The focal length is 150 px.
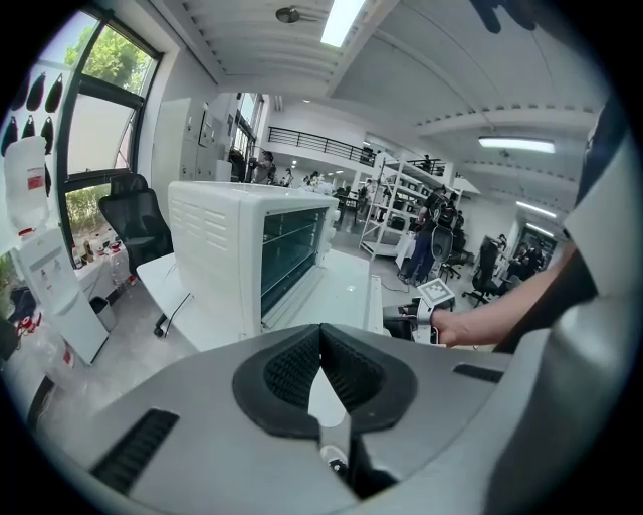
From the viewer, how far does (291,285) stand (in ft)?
1.344

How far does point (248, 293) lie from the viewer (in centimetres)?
20.8

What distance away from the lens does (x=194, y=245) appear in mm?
225

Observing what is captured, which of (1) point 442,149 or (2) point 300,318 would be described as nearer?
(2) point 300,318

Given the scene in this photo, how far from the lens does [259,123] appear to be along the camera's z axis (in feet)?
16.591

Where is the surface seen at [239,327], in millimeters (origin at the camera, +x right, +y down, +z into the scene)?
(-157, 144, 257)

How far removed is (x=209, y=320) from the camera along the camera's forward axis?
0.917ft

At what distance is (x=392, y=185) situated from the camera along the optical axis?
2.401 meters

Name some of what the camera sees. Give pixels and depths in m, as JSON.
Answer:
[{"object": "oven", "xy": [215, 251], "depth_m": 0.204}]

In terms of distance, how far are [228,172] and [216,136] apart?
74.6 centimetres

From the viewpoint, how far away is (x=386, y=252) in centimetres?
295.4

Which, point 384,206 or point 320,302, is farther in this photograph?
point 384,206

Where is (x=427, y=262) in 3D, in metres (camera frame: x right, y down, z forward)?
(1.647, 0.134, 2.051)

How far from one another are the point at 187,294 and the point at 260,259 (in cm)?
30.8

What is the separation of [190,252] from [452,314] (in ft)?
1.767

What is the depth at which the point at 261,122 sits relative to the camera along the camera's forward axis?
504.0 centimetres

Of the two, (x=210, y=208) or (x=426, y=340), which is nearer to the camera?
(x=210, y=208)

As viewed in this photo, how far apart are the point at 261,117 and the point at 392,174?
6.306 metres
